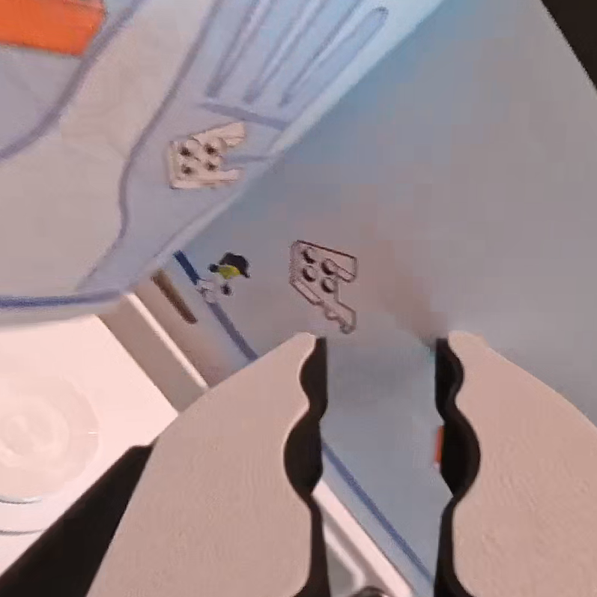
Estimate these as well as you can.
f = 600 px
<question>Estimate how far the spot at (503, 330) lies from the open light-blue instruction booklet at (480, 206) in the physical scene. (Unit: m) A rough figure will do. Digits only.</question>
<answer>0.03</answer>
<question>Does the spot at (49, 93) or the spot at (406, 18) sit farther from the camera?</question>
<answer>spot at (406, 18)</answer>
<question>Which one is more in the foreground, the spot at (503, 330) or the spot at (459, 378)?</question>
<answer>spot at (459, 378)</answer>
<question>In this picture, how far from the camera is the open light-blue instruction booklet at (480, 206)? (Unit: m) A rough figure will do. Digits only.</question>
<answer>0.14</answer>
